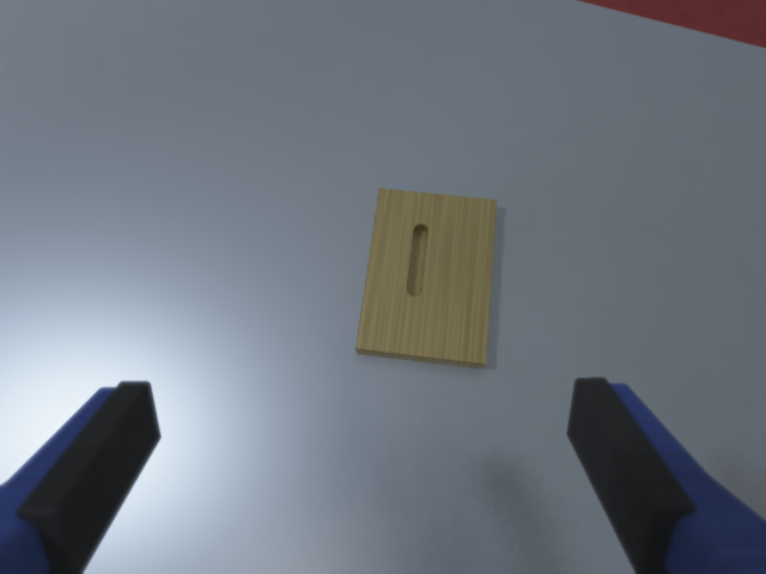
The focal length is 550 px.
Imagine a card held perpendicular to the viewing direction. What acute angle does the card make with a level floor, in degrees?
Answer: 19 deg.
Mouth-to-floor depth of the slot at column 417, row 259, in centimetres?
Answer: 0.6 centimeters.
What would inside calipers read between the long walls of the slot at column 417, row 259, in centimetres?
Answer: 0.7 centimeters.
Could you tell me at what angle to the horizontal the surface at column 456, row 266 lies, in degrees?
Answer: 0 deg.
